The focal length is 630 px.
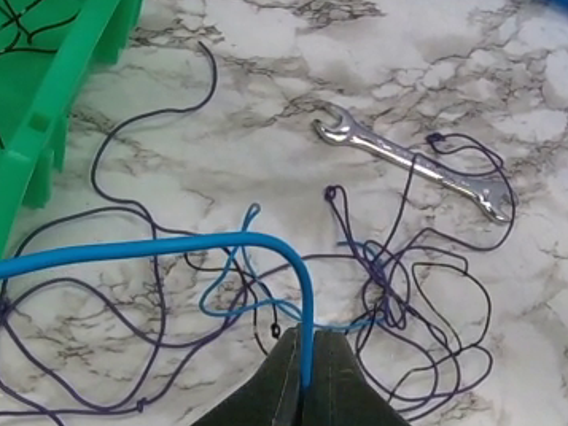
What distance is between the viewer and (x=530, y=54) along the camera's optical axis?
47.5 centimetres

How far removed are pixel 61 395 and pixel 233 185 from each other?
137 mm

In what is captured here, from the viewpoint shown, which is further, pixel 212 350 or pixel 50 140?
pixel 212 350

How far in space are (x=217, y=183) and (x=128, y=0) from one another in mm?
100

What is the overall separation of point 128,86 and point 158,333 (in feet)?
0.437

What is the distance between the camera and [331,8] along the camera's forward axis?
41.7 centimetres

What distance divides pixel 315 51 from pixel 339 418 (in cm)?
34.0

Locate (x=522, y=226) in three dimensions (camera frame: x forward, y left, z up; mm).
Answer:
(411, -162, -9)

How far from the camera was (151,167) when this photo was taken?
33.4 cm

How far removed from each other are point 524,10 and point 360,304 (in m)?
0.296

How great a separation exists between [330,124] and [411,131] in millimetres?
60

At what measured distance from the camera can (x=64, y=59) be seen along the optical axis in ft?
0.825

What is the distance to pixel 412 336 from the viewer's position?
35.2 centimetres

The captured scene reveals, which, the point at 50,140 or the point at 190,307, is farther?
the point at 190,307

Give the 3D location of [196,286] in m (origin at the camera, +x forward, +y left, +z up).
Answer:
(0.319, 0.044, -0.038)

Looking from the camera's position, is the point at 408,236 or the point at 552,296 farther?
the point at 552,296

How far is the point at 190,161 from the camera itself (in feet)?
1.124

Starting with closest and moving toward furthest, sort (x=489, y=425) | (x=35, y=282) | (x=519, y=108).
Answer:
(x=35, y=282)
(x=489, y=425)
(x=519, y=108)

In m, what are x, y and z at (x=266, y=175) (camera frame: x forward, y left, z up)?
(0.356, 0.009, 0.020)

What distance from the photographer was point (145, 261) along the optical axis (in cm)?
31.5

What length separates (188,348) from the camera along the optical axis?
1.004ft

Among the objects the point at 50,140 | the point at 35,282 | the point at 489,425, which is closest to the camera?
the point at 50,140

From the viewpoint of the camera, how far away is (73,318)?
294mm
